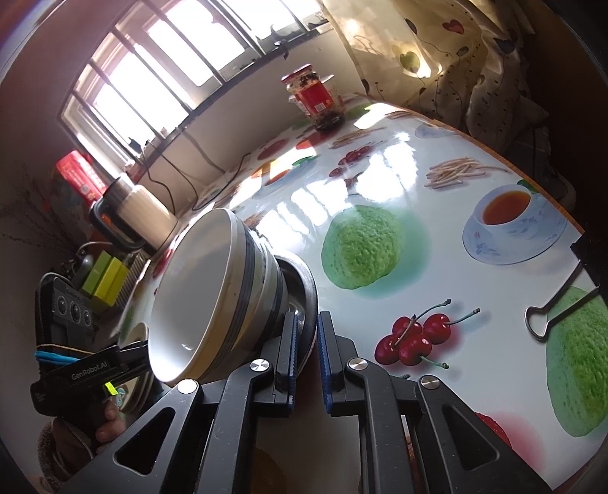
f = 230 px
- Looking at this photo, is pixel (343, 419) or the kettle at (141, 213) farther from where the picture was taken?
= kettle at (141, 213)
- Looking at this photo, is pixel (467, 398) or pixel (429, 127) farther from where the picture was taken?
= pixel (429, 127)
- Looking at this photo, is pixel (422, 228) or pixel (414, 358) farther from where the picture was taken?
= pixel (422, 228)
